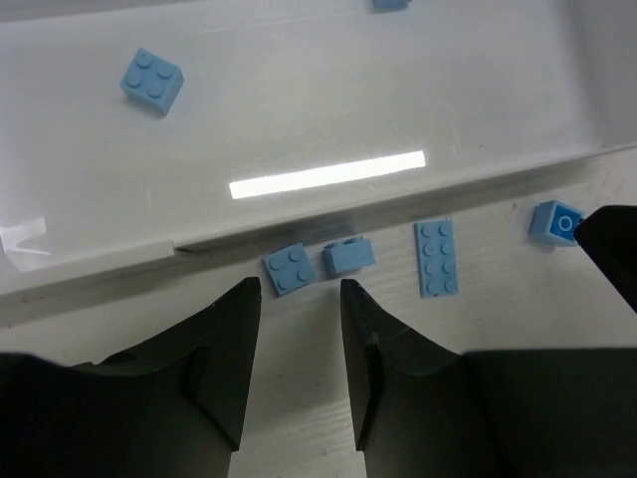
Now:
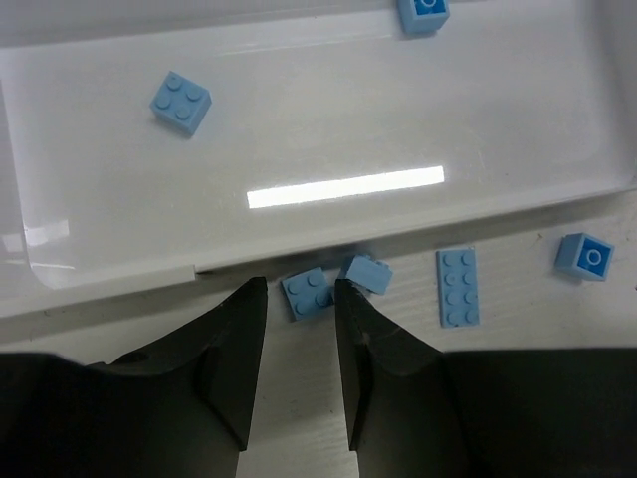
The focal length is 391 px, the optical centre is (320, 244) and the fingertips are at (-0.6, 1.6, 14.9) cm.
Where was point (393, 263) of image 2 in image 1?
[372, 236]
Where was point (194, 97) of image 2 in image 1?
[165, 74]
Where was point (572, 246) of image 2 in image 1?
[545, 213]
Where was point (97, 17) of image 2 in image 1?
out of view
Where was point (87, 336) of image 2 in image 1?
[67, 321]
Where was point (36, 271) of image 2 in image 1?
[10, 255]
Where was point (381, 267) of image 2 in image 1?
[362, 242]
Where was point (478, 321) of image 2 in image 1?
[457, 290]
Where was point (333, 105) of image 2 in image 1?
[307, 80]
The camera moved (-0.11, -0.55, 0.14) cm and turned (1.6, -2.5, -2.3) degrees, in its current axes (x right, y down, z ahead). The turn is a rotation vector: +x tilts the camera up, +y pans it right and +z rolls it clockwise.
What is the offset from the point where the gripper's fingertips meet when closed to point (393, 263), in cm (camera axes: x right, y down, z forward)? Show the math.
In image 1: (372, 236)
Lens distortion: small
Corrected for the turn = (372, 236) rotated by (-1.6, 2.5, 2.3) degrees = (390, 249)
Shift in y = 249 - 263 = -14 px
Pixels from centre = 249 - 244 = 5 px
Depth = (focal length * move down - pixels from centre * move ahead) / shift = (391 * (-0.55) - 5 * 0.14) / (-14) = (-215.05 - 0.7) / (-14) = -215.75 / (-14) = 15.4 cm
Right of the camera = (x - centre x) * depth / focal length = (393 - 320) * 15.4 / 391 = 2.9 cm
Down from the camera = (y - centre y) * depth / focal length = (263 - 244) * 15.4 / 391 = 0.7 cm
Offset = (right, down, depth) - fingertips = (2.9, 0.7, 15.4) - (-0.6, 1.6, 14.9) = (3.5, -0.9, 0.5) cm
Between the fingers? maybe
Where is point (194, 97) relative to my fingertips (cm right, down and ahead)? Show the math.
In image 1: (165, 74)
Lens distortion: small
Corrected for the turn = (165, 74) rotated by (-1.6, 2.5, 2.3) degrees = (193, 84)
Shift in y = 84 - 97 = -13 px
Pixels from centre = 84 - 244 = -160 px
Depth = (focal length * move down - pixels from centre * move ahead) / shift = (391 * (-0.55) - (-160) * 0.14) / (-13) = (-215.05 - (-22.4)) / (-13) = -192.65 / (-13) = 14.8 cm
Right of the camera = (x - centre x) * depth / focal length = (194 - 320) * 14.8 / 391 = -4.8 cm
Down from the camera = (y - centre y) * depth / focal length = (97 - 244) * 14.8 / 391 = -5.6 cm
Offset = (right, down, depth) - fingertips = (-4.8, -5.6, 14.8) - (-0.6, 1.6, 14.9) = (-4.2, -7.2, -0.1) cm
Between the fingers? no
